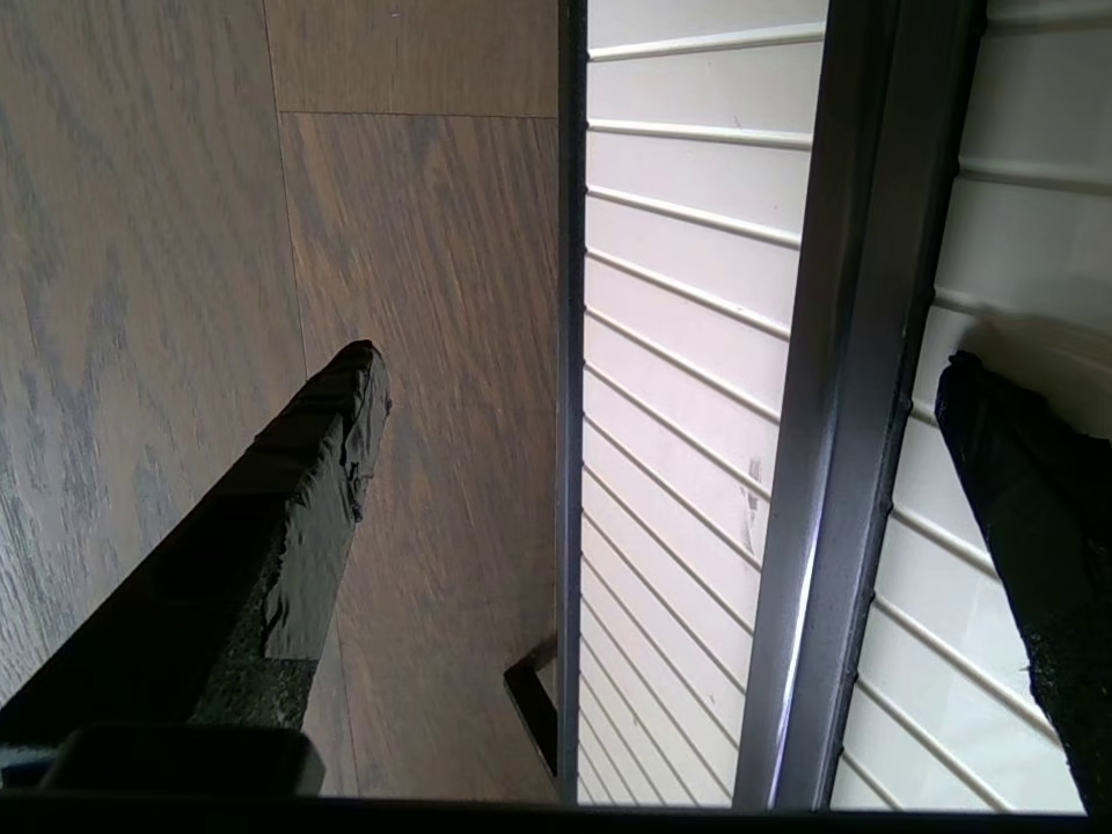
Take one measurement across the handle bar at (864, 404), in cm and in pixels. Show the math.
Actual size ~ 2.5 cm
Endpoints: (784, 395), (908, 410)
Apparent size = sqrt((908 - 784)**2 + (410 - 395)**2) = 125 px
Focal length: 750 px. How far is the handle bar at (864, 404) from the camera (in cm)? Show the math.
Distance from the camera = focal length * actual size / apparent size = 750 * 2.5 / 125 = 15.0 cm
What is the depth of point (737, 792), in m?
0.200
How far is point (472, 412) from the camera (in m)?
0.403
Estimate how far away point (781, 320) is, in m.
0.171
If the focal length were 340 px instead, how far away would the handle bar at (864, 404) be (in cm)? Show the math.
Distance from the camera = focal length * actual size / apparent size = 340 * 2.5 / 125 = 6.8 cm
